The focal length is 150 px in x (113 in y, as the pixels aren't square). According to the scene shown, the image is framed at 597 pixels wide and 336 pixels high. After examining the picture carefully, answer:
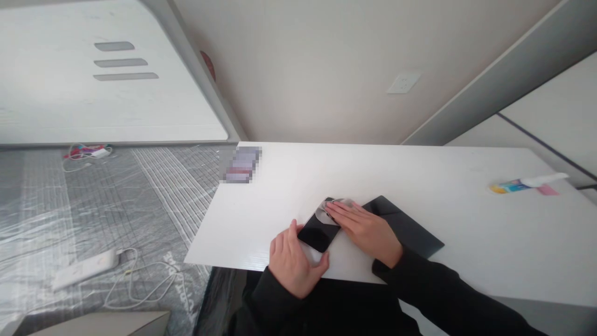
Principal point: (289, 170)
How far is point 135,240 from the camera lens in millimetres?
516

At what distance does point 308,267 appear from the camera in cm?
26.2

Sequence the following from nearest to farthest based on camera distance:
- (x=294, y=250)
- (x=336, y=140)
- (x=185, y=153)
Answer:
1. (x=294, y=250)
2. (x=185, y=153)
3. (x=336, y=140)

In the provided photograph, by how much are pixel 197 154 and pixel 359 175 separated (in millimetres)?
752

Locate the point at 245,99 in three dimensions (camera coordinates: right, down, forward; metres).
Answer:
(-0.205, -0.434, 0.686)

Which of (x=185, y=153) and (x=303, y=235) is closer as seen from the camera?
(x=303, y=235)

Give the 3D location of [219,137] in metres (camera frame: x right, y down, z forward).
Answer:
(-0.354, -0.221, 0.754)

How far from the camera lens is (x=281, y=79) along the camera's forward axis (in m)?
0.630

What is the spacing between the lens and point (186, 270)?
0.443 meters

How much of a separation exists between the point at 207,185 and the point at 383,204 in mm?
634

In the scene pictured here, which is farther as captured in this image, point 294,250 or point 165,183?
point 165,183

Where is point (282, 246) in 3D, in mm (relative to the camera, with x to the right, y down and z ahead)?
(-12, 194, 284)

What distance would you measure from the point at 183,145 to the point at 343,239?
926 millimetres

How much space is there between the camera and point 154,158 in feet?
2.509

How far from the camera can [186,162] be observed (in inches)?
28.38

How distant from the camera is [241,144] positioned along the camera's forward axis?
514 mm

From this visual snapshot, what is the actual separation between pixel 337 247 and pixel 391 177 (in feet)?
0.922

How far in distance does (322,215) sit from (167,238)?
0.551 meters

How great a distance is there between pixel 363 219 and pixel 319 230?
0.418 metres

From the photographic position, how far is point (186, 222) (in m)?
0.539

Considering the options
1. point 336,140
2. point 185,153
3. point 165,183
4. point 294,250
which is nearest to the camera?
point 294,250

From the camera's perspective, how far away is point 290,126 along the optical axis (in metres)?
0.809

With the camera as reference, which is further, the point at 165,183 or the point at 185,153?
the point at 185,153
